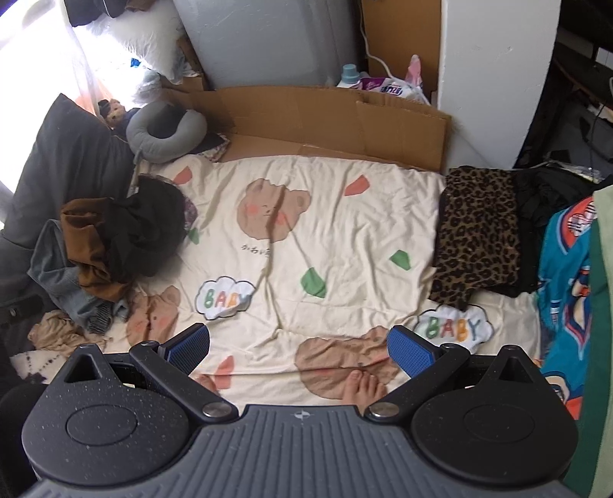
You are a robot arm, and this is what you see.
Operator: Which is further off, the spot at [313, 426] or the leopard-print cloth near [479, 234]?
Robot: leopard-print cloth near [479, 234]
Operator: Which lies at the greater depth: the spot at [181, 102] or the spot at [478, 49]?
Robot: spot at [181, 102]
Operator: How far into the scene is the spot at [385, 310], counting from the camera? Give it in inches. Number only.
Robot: 23.0
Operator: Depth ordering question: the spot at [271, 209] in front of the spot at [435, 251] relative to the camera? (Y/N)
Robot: N
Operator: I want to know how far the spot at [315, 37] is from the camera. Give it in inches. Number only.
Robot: 23.6
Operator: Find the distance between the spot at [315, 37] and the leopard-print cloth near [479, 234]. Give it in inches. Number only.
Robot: 25.7
